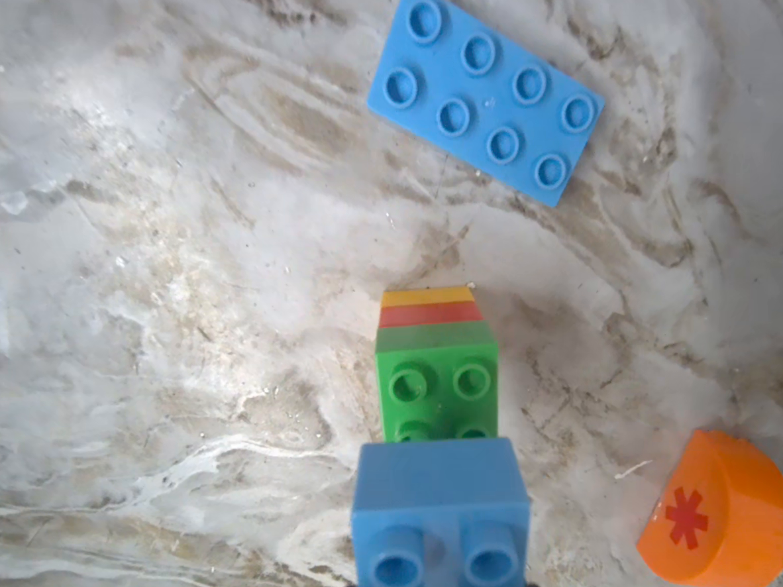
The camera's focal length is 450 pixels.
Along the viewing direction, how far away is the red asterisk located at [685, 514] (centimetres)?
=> Approximately 19.2 centimetres.
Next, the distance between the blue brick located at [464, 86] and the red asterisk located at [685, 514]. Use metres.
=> Approximately 0.179 metres.
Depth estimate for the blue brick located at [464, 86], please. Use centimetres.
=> Approximately 12.6 centimetres.
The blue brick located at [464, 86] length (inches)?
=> Approximately 2.5 inches.
